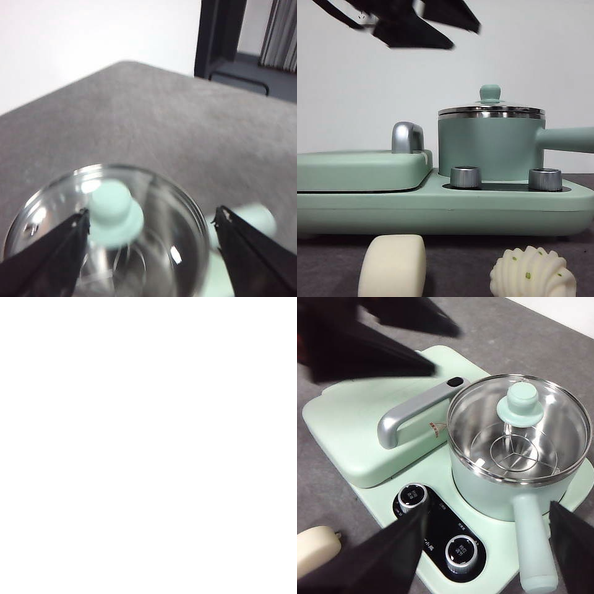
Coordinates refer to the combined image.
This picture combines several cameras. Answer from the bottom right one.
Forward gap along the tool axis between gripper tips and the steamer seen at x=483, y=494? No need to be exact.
6 in or so.
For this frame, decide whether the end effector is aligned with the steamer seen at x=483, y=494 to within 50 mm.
Nope
